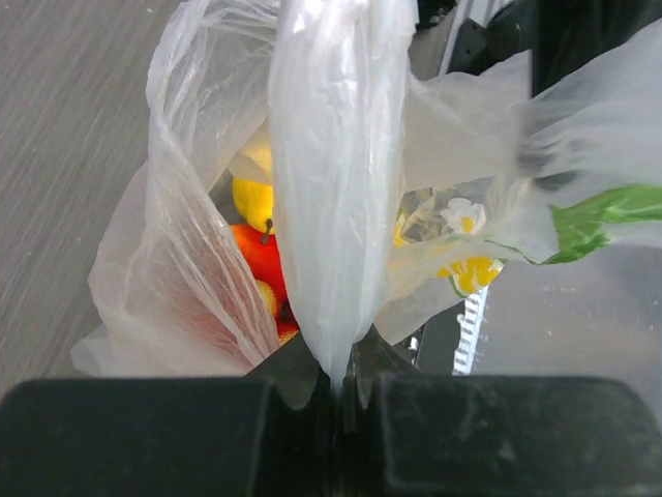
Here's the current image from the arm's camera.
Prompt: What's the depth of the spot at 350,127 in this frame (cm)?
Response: The spot at 350,127 sits about 6.8 centimeters away.

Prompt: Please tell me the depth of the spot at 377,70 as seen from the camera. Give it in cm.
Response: 7.1 centimeters or so.

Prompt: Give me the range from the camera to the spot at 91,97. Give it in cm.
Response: 38.0 centimeters, roughly.

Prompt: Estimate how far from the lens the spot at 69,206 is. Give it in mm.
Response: 358 millimeters from the camera.

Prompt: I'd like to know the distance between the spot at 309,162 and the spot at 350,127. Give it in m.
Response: It comes to 0.009 meters.

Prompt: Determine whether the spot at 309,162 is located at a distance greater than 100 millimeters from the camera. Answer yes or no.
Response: No.

